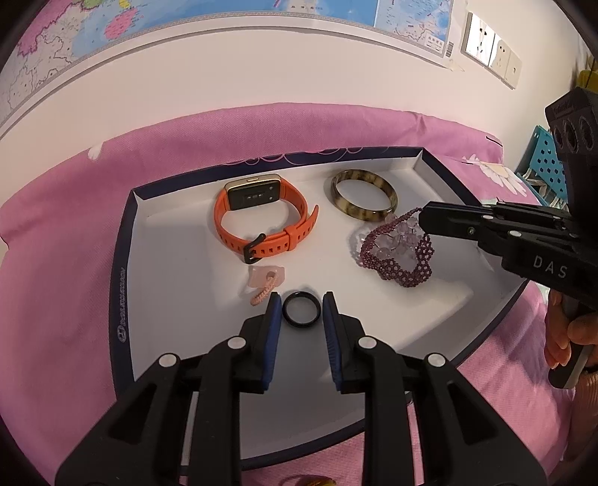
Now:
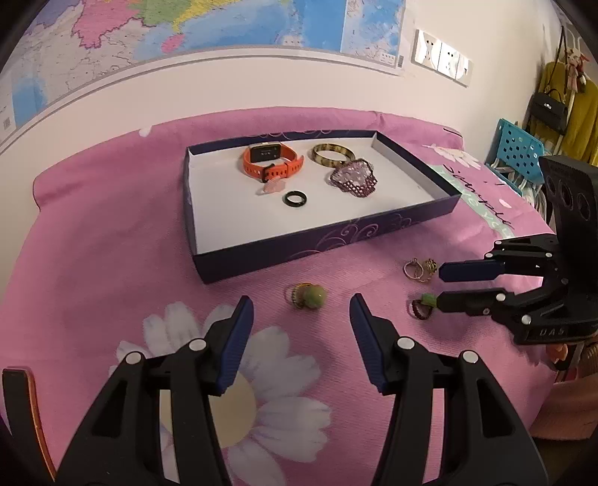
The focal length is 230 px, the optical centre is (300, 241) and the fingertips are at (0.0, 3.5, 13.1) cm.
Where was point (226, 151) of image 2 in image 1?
[195, 189]
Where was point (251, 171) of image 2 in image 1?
[228, 244]
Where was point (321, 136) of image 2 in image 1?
[346, 158]
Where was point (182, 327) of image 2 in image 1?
out of view
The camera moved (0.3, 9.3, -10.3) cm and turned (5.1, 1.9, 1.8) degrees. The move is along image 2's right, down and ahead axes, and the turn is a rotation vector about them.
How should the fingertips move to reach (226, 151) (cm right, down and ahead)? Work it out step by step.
Match in image 1: (195, 189)
Lens distortion: too large to triangulate
Depth ≈ 27.0 cm
Right of the camera ≈ -9.6 cm
Down from the camera ≈ -11.6 cm
Offset = (right, down, depth) − fingertips = (-9.6, -11.6, 27.0) − (0.0, 3.5, 13.1) = (-9.6, -15.1, 13.9) cm
Is that point where the fingertips would close? no
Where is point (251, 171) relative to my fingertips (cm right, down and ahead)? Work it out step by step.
Match in image 1: (228, 244)
Lens distortion: small
Corrected for the turn = (228, 244) rotated by (-5.1, -1.9, -1.8) degrees = (220, 267)
Shift in y = 267 − 171 = 96 px
Pixels from centre = 267 − 241 = 26 px
Depth = (focal length × move down − pixels from centre × move ahead) ÷ shift = (230 × 9.3 − 26 × (-10.3)) ÷ 96 = (2139 − (-267.8)) ÷ 96 = 2406.8 ÷ 96 = 25.1 cm
Right of the camera ≈ -5.7 cm
Down from the camera ≈ -8.0 cm
Offset = (right, down, depth) − fingertips = (-5.7, -8.0, 25.1) − (0.0, 3.5, 13.1) = (-5.7, -11.5, 12.0) cm
Is that point where the fingertips would close? no
